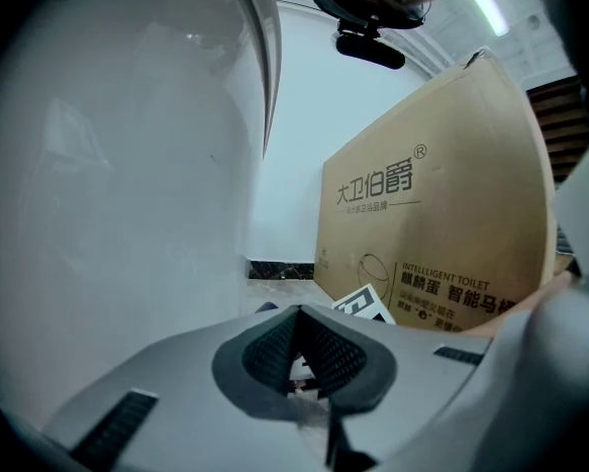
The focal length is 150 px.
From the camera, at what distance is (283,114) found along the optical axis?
71.1cm

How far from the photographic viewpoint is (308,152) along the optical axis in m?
0.76

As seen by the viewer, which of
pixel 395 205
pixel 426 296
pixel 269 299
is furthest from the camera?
pixel 269 299

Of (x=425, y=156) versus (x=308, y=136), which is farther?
(x=308, y=136)

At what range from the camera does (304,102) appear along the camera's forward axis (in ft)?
2.39

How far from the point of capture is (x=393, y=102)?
87.1 centimetres

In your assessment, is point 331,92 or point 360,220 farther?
point 331,92

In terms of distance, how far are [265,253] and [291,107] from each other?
0.84 m

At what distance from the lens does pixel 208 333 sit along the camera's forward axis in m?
0.07

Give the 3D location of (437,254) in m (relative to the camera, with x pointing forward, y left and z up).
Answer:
(0.220, -0.265, -0.037)

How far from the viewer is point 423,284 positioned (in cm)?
24.3

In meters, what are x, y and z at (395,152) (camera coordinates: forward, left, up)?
(0.312, -0.256, 0.211)

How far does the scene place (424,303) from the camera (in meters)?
0.23

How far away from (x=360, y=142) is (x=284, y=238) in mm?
547

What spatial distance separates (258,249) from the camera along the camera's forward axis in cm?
75.7

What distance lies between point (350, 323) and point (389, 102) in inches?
61.58

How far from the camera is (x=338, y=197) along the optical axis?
601 millimetres

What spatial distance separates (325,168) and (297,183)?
168 millimetres

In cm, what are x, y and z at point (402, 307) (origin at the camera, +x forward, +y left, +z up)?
(28.5, -24.2, -16.4)

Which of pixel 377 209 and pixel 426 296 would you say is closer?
pixel 426 296

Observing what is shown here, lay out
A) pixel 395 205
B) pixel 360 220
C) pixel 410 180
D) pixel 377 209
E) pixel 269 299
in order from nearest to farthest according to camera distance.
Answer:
pixel 410 180, pixel 395 205, pixel 377 209, pixel 360 220, pixel 269 299

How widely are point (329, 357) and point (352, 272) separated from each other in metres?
0.46

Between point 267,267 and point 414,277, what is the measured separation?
647mm
